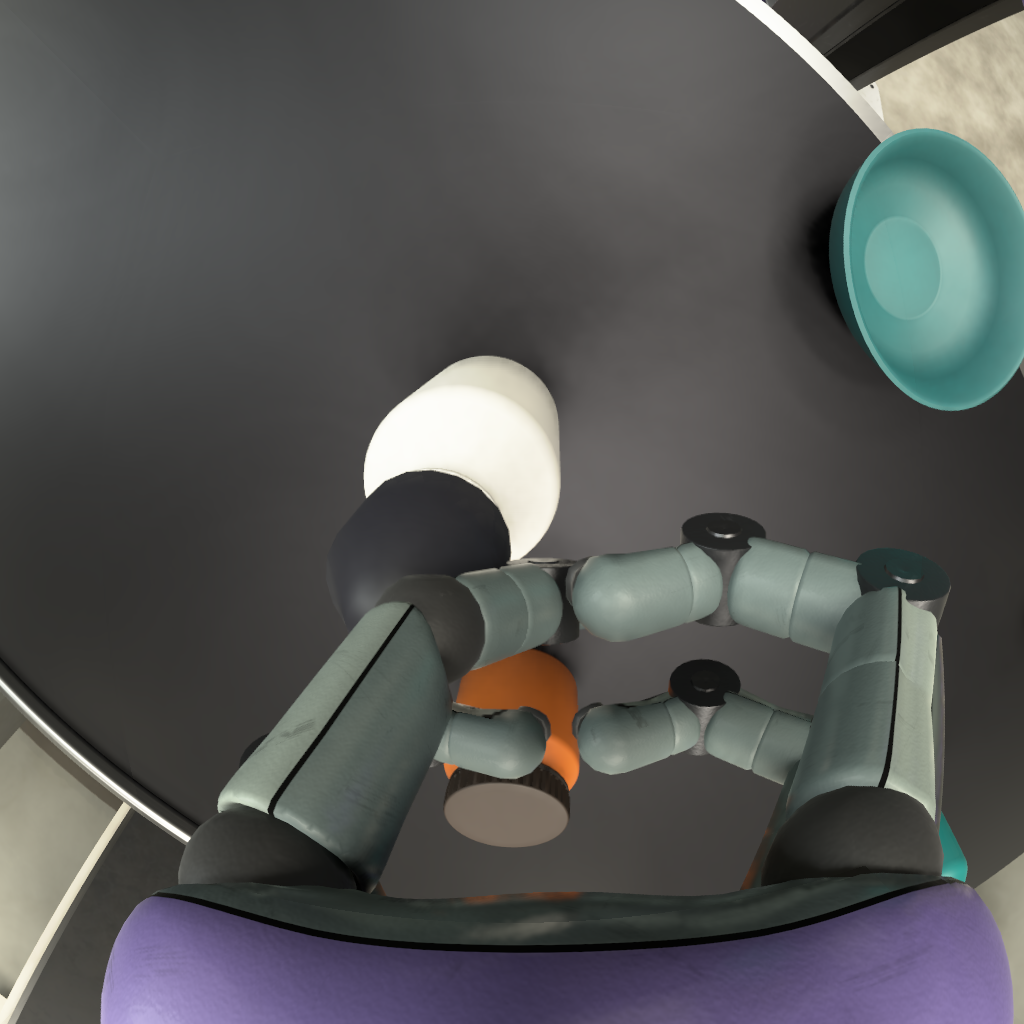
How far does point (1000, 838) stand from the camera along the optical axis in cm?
43.1

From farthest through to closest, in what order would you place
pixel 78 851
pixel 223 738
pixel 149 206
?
1. pixel 78 851
2. pixel 223 738
3. pixel 149 206

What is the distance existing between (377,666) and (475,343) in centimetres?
20.1

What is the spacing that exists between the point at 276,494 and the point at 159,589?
14.4 cm

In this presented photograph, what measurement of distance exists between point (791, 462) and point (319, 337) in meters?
0.25

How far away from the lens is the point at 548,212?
0.21 meters

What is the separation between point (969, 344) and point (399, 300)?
0.966 ft

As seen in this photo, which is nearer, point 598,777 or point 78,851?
point 598,777

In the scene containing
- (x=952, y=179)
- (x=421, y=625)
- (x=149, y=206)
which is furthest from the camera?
(x=149, y=206)

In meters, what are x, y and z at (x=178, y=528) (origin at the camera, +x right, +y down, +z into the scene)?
(-0.218, 0.011, 0.294)

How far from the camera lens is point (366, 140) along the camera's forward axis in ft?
0.65

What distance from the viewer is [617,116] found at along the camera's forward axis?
0.19 m

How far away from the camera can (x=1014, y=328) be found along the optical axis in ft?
0.54

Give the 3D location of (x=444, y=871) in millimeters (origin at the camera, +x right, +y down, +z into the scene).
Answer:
(-68, 361, 437)

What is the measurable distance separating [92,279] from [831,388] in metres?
0.43

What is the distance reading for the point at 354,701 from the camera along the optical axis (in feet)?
0.18

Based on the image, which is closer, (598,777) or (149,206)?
(149,206)

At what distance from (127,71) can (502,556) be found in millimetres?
363

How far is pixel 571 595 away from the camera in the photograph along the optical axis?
9.2 centimetres

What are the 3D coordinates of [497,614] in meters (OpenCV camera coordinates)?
(-0.002, 0.017, 0.086)

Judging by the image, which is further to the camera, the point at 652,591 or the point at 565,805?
the point at 565,805

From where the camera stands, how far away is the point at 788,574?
77 mm

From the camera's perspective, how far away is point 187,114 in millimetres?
189
